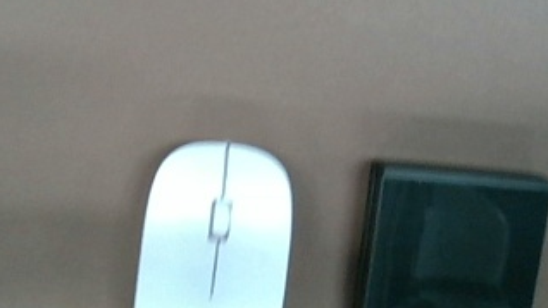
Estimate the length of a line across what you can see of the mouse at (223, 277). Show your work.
True size ≈ 5.6 cm
Edge pixels: (138, 268), (285, 284)
Size in pixels = √((285 - 138)² + (284 - 268)²) = 148 px
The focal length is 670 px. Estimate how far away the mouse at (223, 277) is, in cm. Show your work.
Distance from the camera = focal length · true size / size in pixels = 670 · 5.6 / 148 = 25.4 cm
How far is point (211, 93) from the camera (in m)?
0.268
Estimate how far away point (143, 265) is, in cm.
25.1
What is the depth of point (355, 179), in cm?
27.7
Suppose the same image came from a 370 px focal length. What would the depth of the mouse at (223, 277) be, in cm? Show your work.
Distance from the camera = focal length · true size / size in pixels = 370 · 5.6 / 148 = 14.0 cm
